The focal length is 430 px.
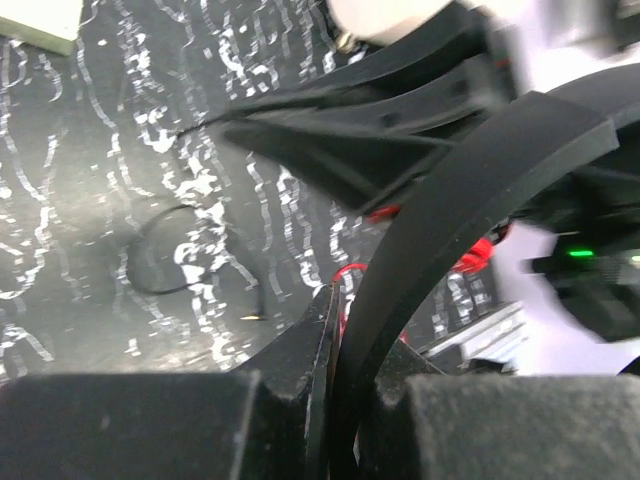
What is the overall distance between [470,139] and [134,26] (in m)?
0.453

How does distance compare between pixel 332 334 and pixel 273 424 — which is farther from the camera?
pixel 332 334

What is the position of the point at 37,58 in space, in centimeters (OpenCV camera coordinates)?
(-23.9, -15.4, 38.2)

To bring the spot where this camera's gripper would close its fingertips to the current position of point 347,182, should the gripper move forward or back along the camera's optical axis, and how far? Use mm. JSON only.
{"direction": "forward", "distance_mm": 65}

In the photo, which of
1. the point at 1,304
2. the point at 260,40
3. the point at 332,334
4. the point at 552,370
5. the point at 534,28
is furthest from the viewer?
the point at 552,370

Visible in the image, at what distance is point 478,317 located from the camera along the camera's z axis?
714 millimetres

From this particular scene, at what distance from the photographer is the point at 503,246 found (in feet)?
2.508

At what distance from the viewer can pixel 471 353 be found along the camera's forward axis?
0.686 meters

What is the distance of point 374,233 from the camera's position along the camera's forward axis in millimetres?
590

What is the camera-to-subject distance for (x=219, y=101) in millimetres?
475

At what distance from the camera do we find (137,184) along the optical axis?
418 mm

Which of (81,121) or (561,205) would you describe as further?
(81,121)

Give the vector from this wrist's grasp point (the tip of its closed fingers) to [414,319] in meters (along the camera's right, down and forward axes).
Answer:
(0.130, 0.097, 0.472)

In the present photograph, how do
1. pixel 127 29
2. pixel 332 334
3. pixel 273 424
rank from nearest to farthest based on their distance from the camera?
pixel 273 424 < pixel 332 334 < pixel 127 29

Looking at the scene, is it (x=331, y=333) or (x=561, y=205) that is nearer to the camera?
(x=331, y=333)

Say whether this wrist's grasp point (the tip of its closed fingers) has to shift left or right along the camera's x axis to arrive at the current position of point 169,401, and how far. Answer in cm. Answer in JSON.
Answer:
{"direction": "left", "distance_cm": 2.0}

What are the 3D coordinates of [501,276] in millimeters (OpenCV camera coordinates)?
(333, 67, 769)

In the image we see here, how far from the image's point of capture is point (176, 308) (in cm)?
42.8

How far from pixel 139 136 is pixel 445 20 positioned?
33.1 cm

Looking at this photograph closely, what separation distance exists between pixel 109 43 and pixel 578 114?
1.498 feet

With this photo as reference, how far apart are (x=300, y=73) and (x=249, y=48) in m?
0.070

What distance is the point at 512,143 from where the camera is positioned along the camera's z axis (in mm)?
65

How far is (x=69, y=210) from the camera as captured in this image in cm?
38.4

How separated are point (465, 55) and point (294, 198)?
13.92 inches

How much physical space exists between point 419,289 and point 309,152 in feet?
0.475

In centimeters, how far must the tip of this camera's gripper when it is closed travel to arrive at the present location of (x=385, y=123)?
7.9

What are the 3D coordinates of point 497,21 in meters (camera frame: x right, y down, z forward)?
(0.072, -0.089, 0.170)
